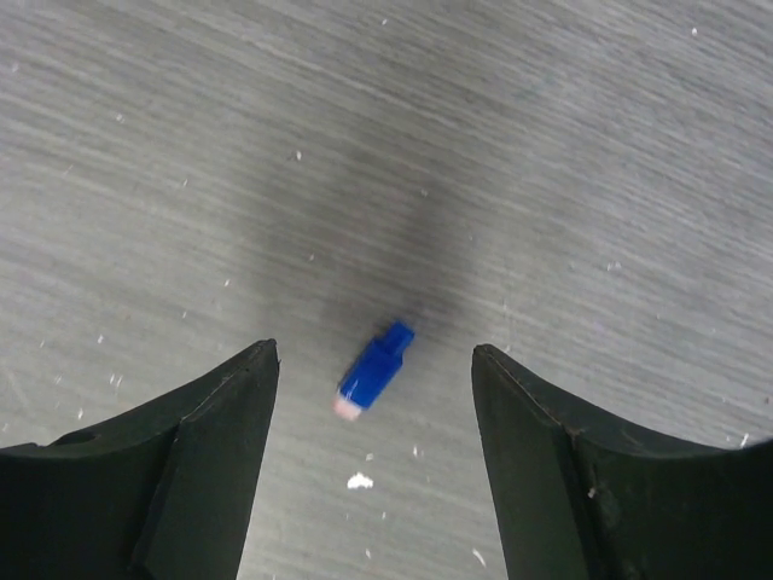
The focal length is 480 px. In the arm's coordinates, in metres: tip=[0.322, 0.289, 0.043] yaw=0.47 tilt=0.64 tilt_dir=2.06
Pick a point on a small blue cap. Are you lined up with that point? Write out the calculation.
Small blue cap: at (379, 361)
Where the gripper would land if it went straight down: (375, 326)
Error right in the picture ≈ 0.001 m
Error up in the picture ≈ -0.011 m
Picture right, in the arm's axes = (cos(yaw), sin(yaw)) = (cos(0.47), sin(0.47)) = (0.892, 0.453)
Picture up, in the arm's axes = (-sin(yaw), cos(yaw)) = (-0.453, 0.892)
Move = error right · picture right + error up · picture up = 0.001 · (0.892, 0.453) + (-0.011) · (-0.453, 0.892) = (0.006, -0.009) m
Target = tip + move = (0.322, 0.289) + (0.006, -0.009) = (0.328, 0.280) m
Length of the move = √(0.006² + (-0.009)²) = 0.011 m
Lined up (within 0.02 m)? 0.011 < 0.02, so yes
